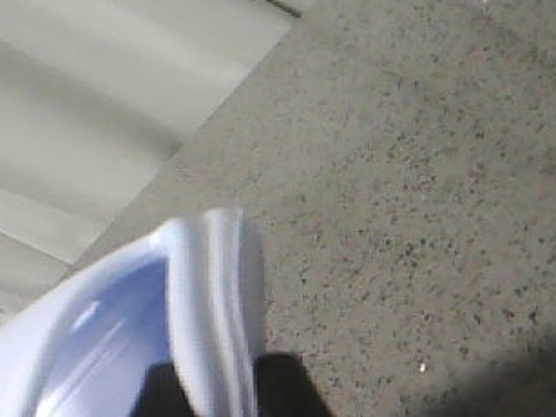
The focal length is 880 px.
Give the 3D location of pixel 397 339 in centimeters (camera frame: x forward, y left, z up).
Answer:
(34.9, -4.6, -5.1)

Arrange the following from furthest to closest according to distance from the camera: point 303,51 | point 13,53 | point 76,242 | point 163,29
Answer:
point 76,242 → point 13,53 → point 163,29 → point 303,51

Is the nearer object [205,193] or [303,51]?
[303,51]

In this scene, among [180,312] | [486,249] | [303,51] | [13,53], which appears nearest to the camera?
[180,312]

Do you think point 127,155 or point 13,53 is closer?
point 13,53

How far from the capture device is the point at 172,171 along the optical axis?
69.5 cm

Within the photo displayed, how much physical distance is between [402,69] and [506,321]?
0.172 metres

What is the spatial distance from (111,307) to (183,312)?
0.048 meters

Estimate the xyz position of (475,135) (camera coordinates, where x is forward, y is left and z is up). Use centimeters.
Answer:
(36.1, -7.9, 3.0)

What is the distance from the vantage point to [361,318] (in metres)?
0.377

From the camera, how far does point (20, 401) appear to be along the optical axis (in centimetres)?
15.1

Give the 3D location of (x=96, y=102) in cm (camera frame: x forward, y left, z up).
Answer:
(69.3, 14.4, 8.4)

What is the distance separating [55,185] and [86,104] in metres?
0.086

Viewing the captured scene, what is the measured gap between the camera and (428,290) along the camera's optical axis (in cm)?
34.5

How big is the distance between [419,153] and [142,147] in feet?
1.189

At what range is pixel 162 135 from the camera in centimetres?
71.1

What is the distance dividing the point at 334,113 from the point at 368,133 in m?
0.047

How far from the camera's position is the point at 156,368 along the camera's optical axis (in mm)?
108

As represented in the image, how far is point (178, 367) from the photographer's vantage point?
0.349 feet

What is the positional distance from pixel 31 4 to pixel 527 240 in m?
0.426

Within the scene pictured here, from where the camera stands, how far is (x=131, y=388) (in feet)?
0.517

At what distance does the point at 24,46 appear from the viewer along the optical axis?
0.659 metres
